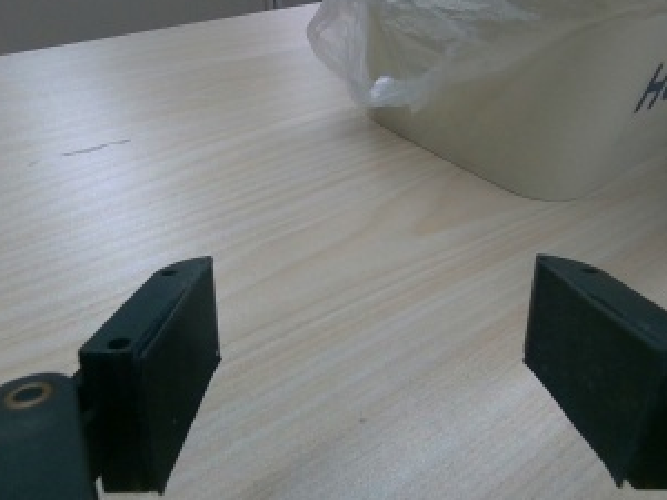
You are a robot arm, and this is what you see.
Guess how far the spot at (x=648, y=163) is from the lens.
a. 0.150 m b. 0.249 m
b. 0.249 m
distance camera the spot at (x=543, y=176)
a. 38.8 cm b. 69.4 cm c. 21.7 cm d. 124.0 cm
c. 21.7 cm
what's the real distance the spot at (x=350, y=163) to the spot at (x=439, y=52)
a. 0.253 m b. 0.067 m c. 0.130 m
b. 0.067 m
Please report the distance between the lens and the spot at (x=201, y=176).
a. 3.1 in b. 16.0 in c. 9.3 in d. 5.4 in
c. 9.3 in
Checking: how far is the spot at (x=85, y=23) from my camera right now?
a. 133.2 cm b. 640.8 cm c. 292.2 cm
a. 133.2 cm
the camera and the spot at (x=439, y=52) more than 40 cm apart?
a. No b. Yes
a. No
